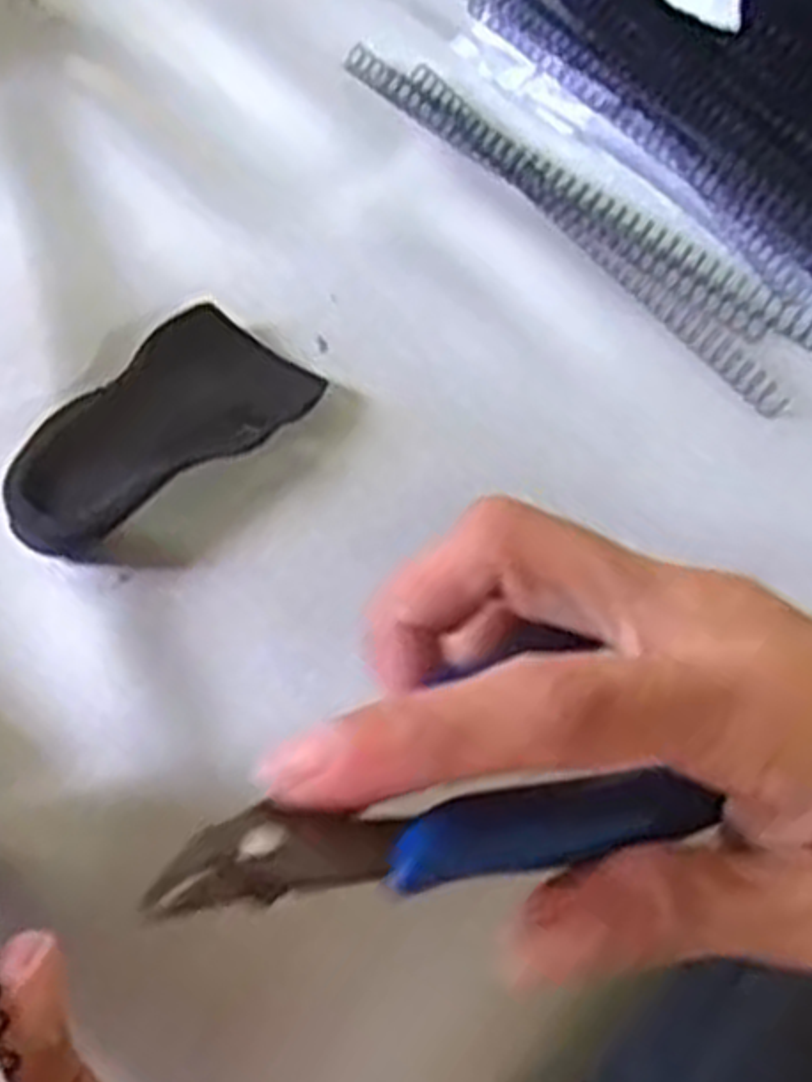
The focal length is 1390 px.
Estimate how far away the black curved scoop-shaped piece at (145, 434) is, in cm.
47.9
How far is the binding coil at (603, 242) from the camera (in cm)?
56.2
